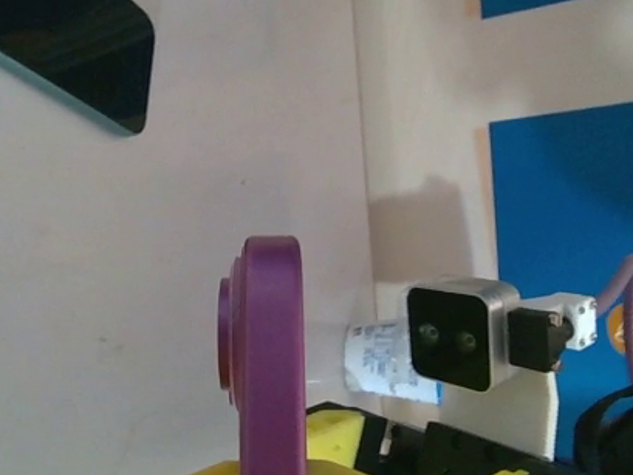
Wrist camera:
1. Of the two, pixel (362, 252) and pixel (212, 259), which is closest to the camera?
pixel (212, 259)
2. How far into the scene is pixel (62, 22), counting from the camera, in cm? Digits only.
26.5
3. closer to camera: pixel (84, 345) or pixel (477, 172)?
pixel (84, 345)
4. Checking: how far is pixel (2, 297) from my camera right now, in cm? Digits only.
23.4
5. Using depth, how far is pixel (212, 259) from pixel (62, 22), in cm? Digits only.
16.6
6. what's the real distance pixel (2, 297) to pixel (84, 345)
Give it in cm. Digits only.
5.1
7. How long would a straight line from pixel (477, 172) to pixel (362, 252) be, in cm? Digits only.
15.8
